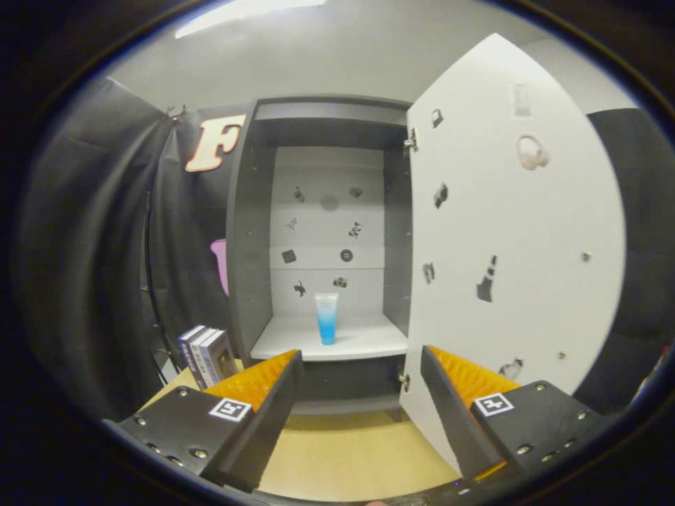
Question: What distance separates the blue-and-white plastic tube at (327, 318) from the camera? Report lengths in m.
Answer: 0.454 meters.

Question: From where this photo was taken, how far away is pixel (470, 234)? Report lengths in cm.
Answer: Looks like 26.4 centimeters.

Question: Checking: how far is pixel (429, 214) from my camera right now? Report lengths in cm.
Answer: Its depth is about 36.3 centimeters.

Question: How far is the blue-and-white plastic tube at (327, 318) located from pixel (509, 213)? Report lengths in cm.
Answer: approx 38.9 centimeters

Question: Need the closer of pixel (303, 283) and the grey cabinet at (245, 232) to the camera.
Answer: Pretty sure it's the grey cabinet at (245, 232).

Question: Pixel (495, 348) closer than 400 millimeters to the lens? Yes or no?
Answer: Yes.

